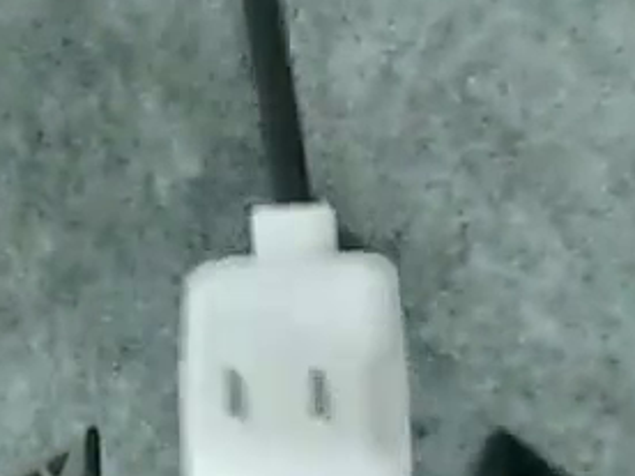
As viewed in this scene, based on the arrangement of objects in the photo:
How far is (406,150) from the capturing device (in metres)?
0.152

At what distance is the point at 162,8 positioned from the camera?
15.7 cm

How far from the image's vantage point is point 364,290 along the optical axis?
14.0 centimetres

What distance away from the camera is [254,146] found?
0.156m

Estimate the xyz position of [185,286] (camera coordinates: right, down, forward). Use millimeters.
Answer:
(-21, 8, 161)

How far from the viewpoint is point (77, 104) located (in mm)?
161

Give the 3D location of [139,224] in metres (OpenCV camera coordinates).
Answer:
(-0.028, -0.002, 0.161)

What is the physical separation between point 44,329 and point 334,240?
5.3 centimetres

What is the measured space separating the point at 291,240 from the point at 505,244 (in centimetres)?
3.1

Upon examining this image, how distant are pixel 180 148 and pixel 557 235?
0.186 ft

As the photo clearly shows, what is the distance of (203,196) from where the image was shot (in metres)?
0.159

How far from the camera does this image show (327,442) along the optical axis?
0.463 ft

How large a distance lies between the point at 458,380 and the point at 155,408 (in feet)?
0.158

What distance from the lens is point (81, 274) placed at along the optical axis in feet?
0.538

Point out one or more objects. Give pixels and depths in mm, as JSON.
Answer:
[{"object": "white outlet socket", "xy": [300, 428], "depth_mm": 141}]
